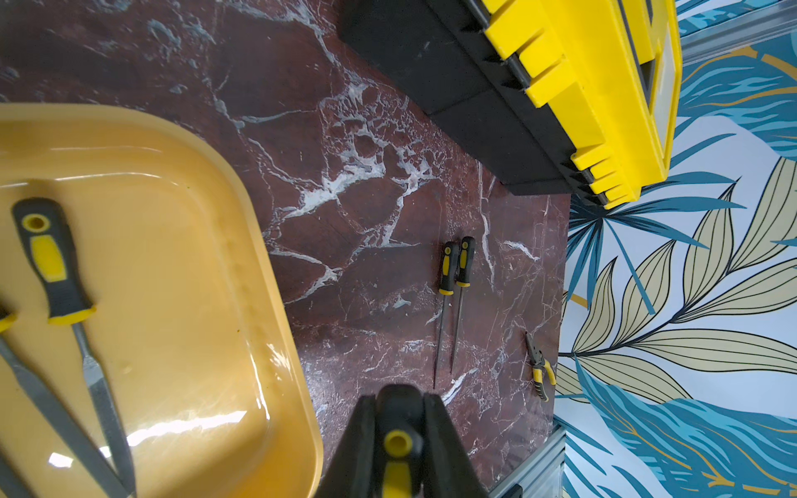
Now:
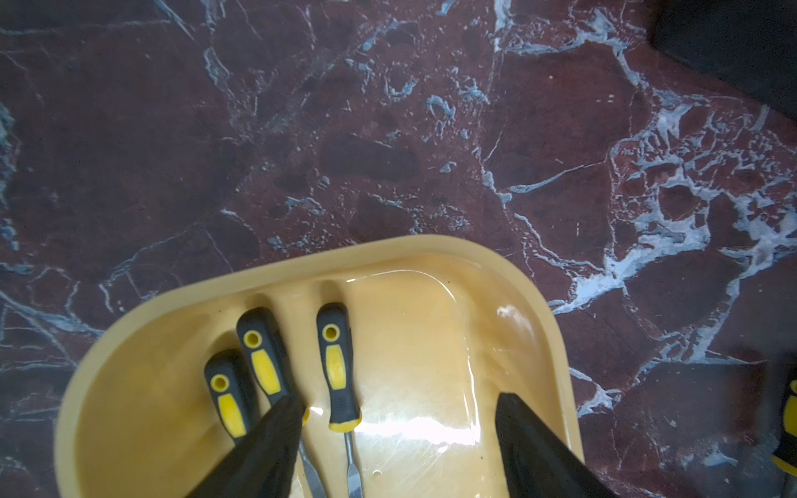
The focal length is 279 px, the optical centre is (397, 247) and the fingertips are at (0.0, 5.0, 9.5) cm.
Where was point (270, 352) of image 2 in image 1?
out of view
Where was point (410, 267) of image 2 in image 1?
[141, 169]
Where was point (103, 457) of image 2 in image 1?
out of view
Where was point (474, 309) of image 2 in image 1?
[213, 209]
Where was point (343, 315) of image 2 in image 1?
[54, 208]
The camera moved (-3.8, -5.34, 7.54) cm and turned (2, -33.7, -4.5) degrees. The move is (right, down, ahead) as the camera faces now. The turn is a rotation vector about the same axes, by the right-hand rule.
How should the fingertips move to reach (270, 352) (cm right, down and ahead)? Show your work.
Match in image 1: out of view, so can't triangulate
Estimated depth ≈ 13.5 cm
Right of the camera ≈ -6.2 cm
Down from the camera ≈ 4.8 cm
From the fingertips = (right, down, depth) - fingertips = (-6.2, 4.8, 13.5) - (0.0, 5.0, 9.5) = (-6.2, -0.2, 4.0) cm
Would the fingertips close on that exact spot? no
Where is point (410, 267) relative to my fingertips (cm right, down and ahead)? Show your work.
Match in image 1: (141, 169)
Lens distortion: small, but non-square pixels can throw off triangulation
Estimated depth ≈ 14.9 cm
Right of the camera = (x - centre x) × depth / focal length = (410 - 397) × 14.9 / 279 = 0.7 cm
Down from the camera = (y - centre y) × depth / focal length = (267 - 247) × 14.9 / 279 = 1.1 cm
From the fingertips = (right, down, depth) - fingertips = (0.7, 1.1, 14.9) - (0.0, 5.0, 9.5) = (0.7, -3.9, 5.4) cm
Would the fingertips close on that exact spot? no
